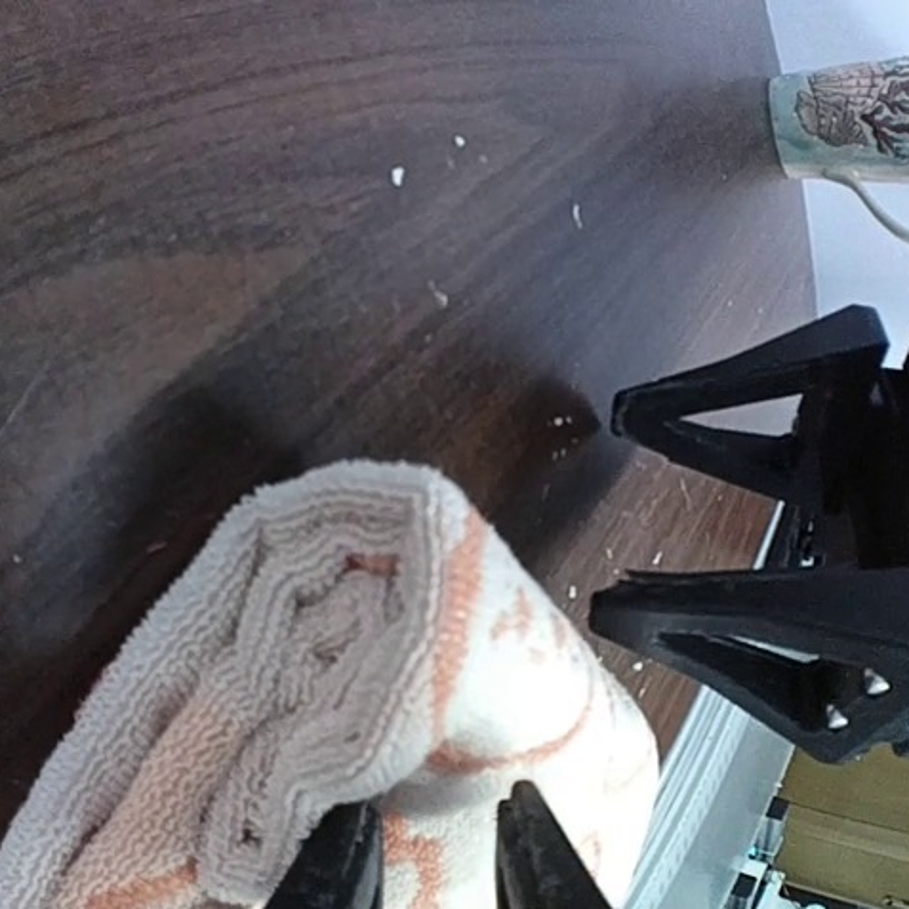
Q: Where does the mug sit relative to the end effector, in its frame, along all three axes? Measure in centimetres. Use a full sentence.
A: The fingertips need to go 25.5cm to the right, 16.4cm up and 29.7cm forward.
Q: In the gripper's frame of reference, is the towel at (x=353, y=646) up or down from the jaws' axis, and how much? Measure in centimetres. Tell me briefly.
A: Estimate: 3.4cm up.
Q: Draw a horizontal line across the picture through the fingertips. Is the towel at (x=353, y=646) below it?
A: No.
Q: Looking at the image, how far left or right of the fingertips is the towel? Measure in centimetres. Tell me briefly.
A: 1.1cm to the left.
